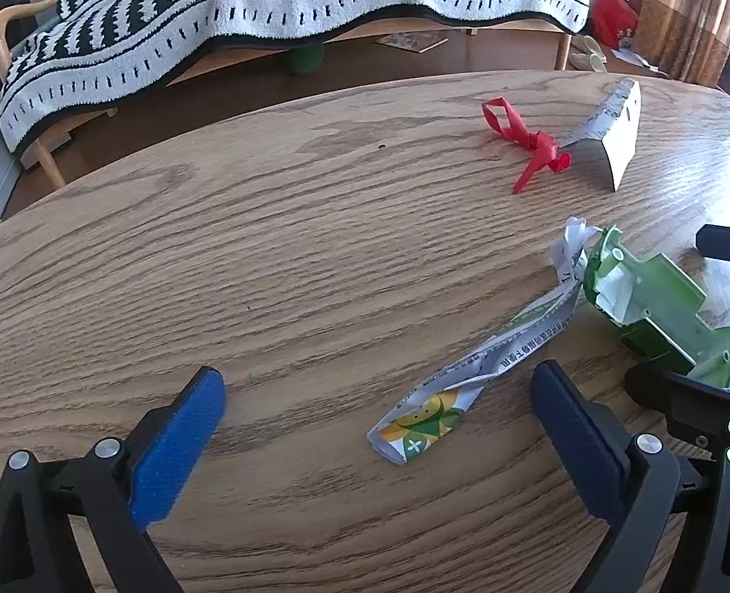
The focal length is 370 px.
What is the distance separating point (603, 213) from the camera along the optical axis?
154mm

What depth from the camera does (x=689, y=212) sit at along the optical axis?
0.508 feet

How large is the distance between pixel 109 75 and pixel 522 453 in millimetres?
902

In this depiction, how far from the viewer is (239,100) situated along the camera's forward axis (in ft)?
3.433

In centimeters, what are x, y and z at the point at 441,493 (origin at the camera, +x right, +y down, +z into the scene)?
(2.3, 6.0, 10.0)

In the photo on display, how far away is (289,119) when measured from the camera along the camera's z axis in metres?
0.199

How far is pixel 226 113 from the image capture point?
1.016 metres

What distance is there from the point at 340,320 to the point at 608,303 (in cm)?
9.4

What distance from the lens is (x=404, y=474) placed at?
10.4cm

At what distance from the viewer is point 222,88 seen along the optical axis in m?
1.098

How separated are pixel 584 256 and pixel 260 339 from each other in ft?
0.396

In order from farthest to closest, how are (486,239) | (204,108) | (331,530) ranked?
(204,108) → (486,239) → (331,530)

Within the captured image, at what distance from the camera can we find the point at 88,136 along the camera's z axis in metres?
1.035

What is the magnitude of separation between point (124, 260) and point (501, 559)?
7.65 inches

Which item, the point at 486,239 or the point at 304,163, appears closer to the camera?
the point at 486,239

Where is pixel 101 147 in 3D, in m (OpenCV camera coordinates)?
(-0.943, -0.503, 0.987)

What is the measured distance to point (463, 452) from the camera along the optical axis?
106 mm

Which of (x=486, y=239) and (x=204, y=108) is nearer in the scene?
(x=486, y=239)

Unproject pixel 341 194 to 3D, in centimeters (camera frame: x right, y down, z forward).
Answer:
(-1.1, -4.7, 16.5)

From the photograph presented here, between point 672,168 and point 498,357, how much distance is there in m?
0.206

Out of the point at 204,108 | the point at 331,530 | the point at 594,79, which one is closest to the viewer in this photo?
the point at 331,530

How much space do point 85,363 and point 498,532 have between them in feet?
0.551

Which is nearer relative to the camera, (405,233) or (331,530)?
(331,530)
